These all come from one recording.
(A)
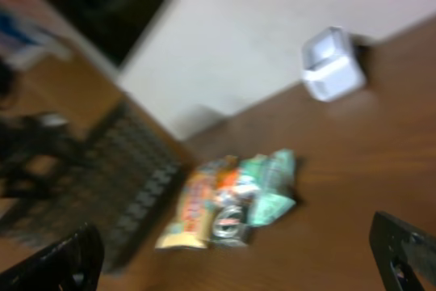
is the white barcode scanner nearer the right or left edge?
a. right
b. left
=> a
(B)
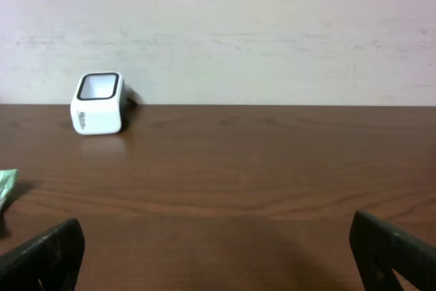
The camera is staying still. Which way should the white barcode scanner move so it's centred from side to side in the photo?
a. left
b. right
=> b
